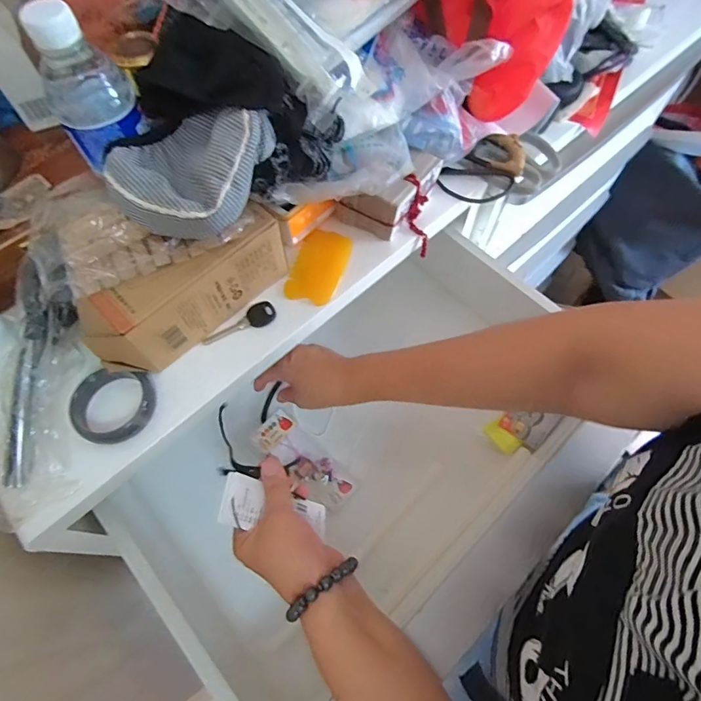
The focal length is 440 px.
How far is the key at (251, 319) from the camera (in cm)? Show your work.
Edge pixels: (202, 343), (275, 308)
Physical size ≈ 8.0 cm
Apparent size = √((275 − 202)² + (343 − 308)²) = 81 px
Depth = focal length × physical size / apparent size = 440 × 8.0 / 81 = 43.5 cm
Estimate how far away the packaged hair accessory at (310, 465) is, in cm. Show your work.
Edge pixels: (264, 421), (344, 500)
Physical size ≈ 13.7 cm
Apparent size = √((344 − 264)² + (500 − 421)²) = 112 px
Depth = focal length × physical size / apparent size = 440 × 13.7 / 112 = 53.8 cm
